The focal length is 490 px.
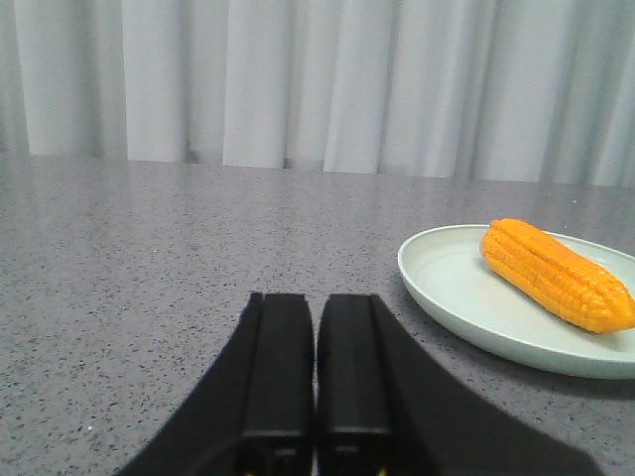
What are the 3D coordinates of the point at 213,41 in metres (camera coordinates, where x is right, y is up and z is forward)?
(-0.142, 0.238, 0.666)

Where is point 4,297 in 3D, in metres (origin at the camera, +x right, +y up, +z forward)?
(-0.207, -0.053, 0.324)

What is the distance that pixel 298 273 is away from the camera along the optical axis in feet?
1.25

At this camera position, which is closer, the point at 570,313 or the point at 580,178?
the point at 570,313

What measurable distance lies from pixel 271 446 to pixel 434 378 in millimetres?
28

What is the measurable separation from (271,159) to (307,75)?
0.13 metres

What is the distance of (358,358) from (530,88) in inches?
26.00

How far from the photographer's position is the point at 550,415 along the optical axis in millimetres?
242

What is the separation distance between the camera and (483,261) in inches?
16.02

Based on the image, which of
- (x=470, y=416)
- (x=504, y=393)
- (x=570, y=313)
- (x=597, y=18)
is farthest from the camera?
(x=597, y=18)

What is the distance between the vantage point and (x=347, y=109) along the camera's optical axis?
0.68m

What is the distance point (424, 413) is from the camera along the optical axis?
0.230 feet

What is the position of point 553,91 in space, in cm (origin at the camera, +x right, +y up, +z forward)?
(32.3, 17.1, 67.5)

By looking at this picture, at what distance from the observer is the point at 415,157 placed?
2.339 ft

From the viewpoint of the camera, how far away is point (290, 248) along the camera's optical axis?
0.43 meters

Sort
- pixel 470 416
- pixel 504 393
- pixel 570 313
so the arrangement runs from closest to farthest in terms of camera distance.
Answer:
pixel 470 416, pixel 504 393, pixel 570 313

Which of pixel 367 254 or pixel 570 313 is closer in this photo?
pixel 570 313

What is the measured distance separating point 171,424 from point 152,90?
2.254ft

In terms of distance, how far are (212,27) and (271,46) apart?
0.269ft

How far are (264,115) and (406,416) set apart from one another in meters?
0.65

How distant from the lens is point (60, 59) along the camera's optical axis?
26.20 inches

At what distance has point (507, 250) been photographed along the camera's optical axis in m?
0.36
